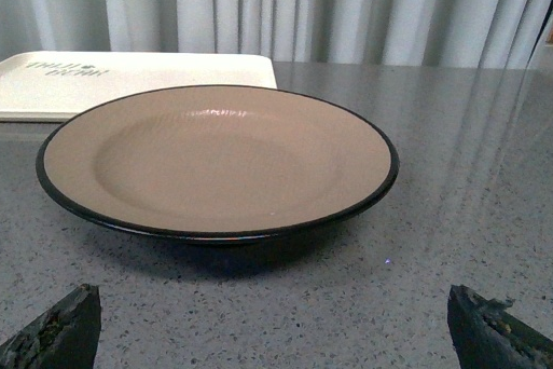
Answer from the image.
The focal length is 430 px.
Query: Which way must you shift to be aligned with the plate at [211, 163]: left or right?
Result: Left.
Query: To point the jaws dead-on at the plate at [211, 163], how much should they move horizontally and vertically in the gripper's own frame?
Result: Left: 0.022 m and down: 0.066 m.
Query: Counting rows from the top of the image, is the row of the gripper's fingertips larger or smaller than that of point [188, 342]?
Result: Smaller.
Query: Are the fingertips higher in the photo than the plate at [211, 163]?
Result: No.
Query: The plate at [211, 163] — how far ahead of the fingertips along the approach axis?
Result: Roughly 0.216 m.
